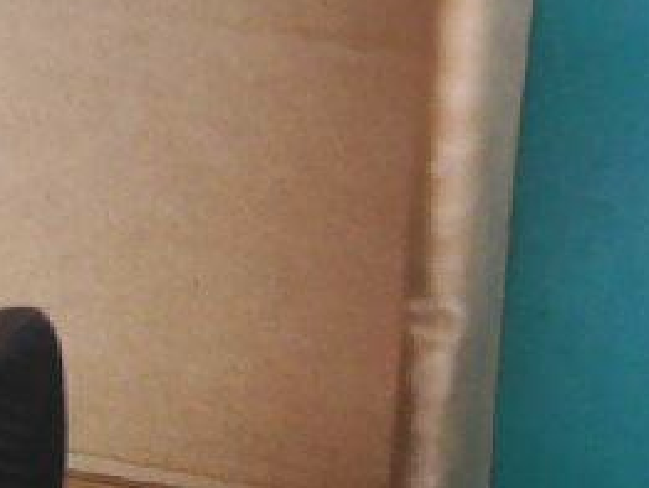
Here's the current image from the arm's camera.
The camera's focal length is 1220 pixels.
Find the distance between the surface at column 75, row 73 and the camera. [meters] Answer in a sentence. The surface at column 75, row 73 lies at roughly 0.199 m from the camera.
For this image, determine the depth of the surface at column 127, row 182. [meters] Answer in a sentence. The surface at column 127, row 182 is at a depth of 0.205 m.
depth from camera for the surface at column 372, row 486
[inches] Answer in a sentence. Measured from the camera, the surface at column 372, row 486 is 8.6 in away.
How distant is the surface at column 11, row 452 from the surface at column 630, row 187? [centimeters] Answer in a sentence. The distance from the surface at column 630, row 187 to the surface at column 11, row 452 is 10.8 cm.
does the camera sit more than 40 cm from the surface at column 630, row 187 no
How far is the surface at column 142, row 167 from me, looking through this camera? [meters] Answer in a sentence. In this image, the depth of the surface at column 142, row 167 is roughly 0.203 m.
